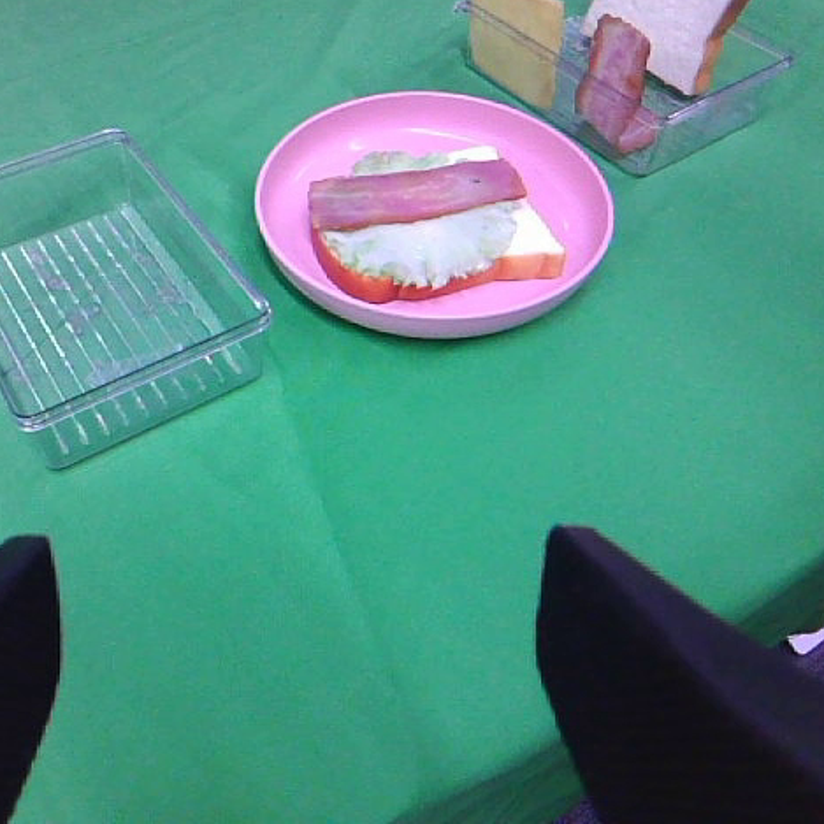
### Estimate the distance that separates the sandwich at column 433, row 225 and the container at column 109, row 313. (in centimeters)
around 19.4cm

### Which lies at a shorter distance from the camera: the plate or the sandwich at column 433, row 225?
the sandwich

### How far away does the container at column 109, row 313 sit from the point where this was shot, in centimeters?
around 50.0cm

